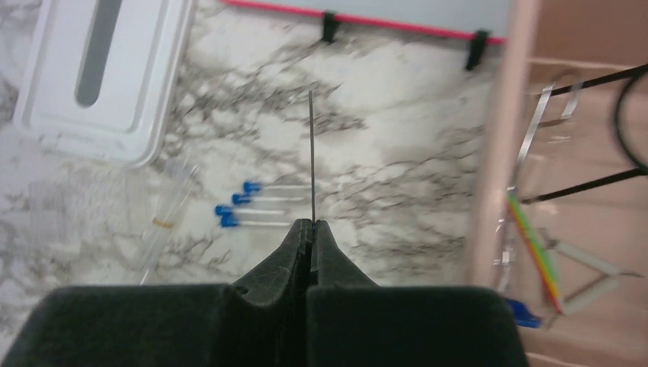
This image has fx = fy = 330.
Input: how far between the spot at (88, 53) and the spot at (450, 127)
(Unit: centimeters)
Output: Approximately 44.8 cm.
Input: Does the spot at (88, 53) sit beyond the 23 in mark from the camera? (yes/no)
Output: No.
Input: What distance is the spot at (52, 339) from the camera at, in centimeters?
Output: Approximately 3.1 cm.
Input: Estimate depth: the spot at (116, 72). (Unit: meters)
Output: Approximately 0.405 m.
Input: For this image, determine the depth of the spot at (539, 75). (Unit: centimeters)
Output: Approximately 30.6 cm.
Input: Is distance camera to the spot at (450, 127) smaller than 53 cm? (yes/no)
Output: Yes.
